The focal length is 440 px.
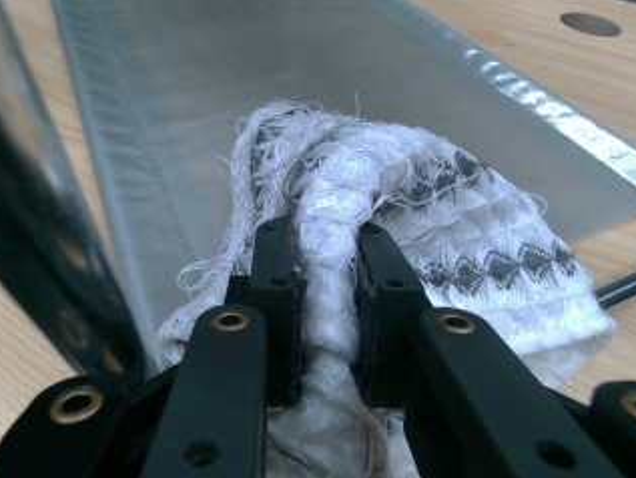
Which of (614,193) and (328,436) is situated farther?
(614,193)

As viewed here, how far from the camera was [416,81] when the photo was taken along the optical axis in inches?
11.70

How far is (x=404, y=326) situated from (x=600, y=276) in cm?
15.8

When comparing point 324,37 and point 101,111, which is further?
point 324,37

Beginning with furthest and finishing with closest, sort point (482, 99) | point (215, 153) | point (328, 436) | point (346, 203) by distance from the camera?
point (482, 99)
point (215, 153)
point (346, 203)
point (328, 436)

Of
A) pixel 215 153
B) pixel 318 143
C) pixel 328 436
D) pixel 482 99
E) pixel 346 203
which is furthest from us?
pixel 482 99

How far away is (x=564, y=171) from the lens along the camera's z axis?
246 millimetres

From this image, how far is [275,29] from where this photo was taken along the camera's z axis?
1.083 ft

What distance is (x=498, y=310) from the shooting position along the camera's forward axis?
122 millimetres

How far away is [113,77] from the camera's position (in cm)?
26.4

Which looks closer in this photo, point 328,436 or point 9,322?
point 328,436

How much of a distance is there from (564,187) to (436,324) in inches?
7.86

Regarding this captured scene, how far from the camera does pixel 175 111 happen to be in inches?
9.68

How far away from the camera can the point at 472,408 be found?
0.06 metres

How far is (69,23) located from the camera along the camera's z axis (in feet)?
1.00

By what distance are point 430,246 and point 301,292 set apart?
0.06 metres

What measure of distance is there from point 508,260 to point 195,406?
0.11m

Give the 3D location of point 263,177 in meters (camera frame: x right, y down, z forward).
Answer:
(-0.016, -0.018, 0.127)

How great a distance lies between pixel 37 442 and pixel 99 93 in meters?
0.25

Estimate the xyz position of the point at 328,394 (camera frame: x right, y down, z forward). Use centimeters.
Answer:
(0.2, 2.9, 8.3)

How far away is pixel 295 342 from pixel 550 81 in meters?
0.31

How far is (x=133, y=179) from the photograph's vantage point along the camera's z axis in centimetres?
20.4

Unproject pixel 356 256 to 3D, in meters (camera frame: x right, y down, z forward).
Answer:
(0.008, 0.004, 0.098)
